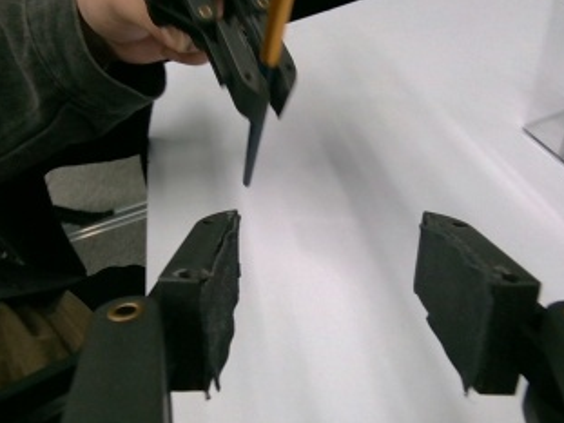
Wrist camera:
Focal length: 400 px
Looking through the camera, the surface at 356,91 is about 39 cm away.
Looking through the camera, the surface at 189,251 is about 8 cm away.
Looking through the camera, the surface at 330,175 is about 32 cm away.
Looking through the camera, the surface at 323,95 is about 39 cm away.
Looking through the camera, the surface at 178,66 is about 51 cm away.
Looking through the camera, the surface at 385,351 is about 21 cm away.
